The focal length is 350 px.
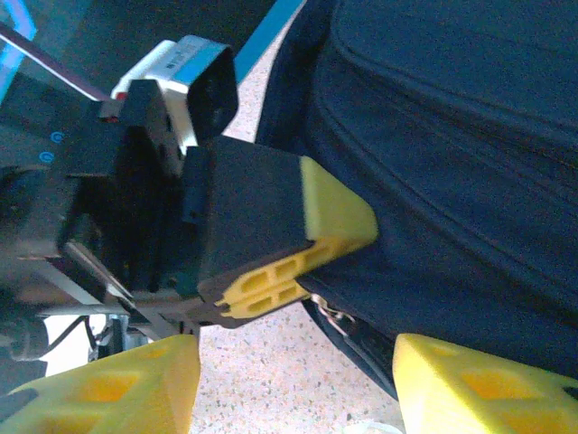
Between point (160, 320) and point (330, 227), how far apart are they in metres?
0.064

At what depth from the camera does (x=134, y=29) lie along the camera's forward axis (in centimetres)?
44.8

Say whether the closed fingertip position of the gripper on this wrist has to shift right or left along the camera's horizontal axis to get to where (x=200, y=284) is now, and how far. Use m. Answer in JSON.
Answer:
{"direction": "left", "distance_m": 0.028}

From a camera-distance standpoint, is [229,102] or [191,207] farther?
[229,102]

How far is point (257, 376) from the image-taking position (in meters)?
0.263

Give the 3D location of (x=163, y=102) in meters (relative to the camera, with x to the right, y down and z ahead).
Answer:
(-0.044, -0.041, 0.121)

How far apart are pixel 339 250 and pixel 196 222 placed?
0.167ft

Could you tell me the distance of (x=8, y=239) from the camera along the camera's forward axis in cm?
10.9

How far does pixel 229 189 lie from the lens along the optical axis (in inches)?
4.72

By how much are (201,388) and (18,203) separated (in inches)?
9.40

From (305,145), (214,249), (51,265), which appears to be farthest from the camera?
(305,145)

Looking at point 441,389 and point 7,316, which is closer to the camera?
point 441,389

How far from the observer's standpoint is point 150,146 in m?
0.110

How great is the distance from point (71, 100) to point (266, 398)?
1.514ft

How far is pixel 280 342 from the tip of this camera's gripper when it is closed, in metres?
0.175

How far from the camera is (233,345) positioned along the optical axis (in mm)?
292

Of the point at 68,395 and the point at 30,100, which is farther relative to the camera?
the point at 30,100

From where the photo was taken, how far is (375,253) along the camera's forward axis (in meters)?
0.130

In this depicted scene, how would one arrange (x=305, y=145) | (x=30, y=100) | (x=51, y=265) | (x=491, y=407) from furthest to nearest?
(x=30, y=100) → (x=305, y=145) → (x=51, y=265) → (x=491, y=407)

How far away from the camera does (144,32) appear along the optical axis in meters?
0.454

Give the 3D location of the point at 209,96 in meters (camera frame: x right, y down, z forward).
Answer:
(-0.038, -0.058, 0.166)

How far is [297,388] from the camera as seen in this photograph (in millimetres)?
236

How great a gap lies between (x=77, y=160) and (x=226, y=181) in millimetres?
45

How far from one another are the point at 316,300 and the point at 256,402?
0.157 metres

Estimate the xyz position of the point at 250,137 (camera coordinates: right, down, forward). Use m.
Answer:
(-0.043, -0.090, 0.386)

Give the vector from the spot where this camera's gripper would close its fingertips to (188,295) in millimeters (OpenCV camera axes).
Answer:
(-32, -12, 13)

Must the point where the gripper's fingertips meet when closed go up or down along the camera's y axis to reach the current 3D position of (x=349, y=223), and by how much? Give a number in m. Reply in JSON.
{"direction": "up", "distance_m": 0.033}
